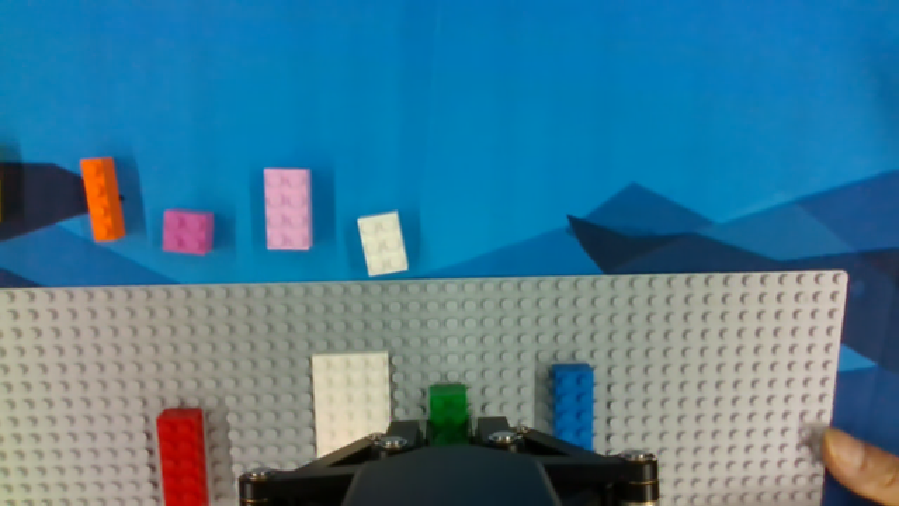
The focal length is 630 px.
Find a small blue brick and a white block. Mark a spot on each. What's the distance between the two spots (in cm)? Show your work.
Small blue brick: at (572, 374), depth ≈ 26.8 cm
White block: at (351, 377), depth ≈ 27.5 cm
Offset in the image plane ≈ 9.4 cm
Depth offset = 27.5 - 26.8 = 0.7 cm
Distance = √(offset in the image plane² + depth offset²) = √(9.4² + 0.7²) = 9.4 cm
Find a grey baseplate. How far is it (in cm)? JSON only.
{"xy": [710, 346], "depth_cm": 27.8}
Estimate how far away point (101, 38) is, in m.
0.246
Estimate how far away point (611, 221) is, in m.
0.267
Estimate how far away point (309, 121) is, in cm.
25.5
